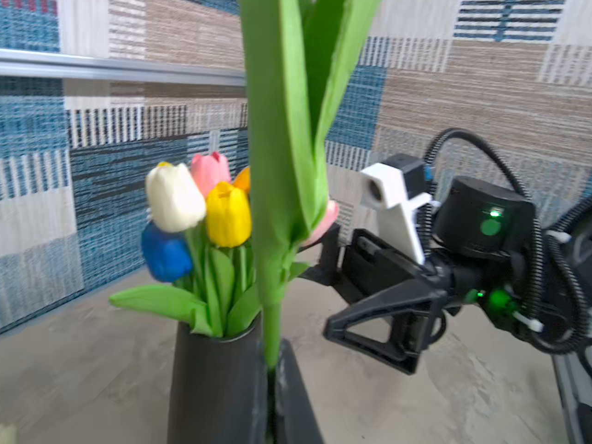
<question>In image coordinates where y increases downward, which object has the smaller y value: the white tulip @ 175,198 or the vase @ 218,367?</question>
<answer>the white tulip</answer>
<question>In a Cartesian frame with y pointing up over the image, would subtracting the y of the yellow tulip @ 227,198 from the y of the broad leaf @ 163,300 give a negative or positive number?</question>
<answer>negative</answer>
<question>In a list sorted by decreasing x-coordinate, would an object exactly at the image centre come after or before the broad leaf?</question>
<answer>before</answer>
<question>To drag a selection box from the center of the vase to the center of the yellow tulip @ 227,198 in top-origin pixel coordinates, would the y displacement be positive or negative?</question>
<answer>negative</answer>
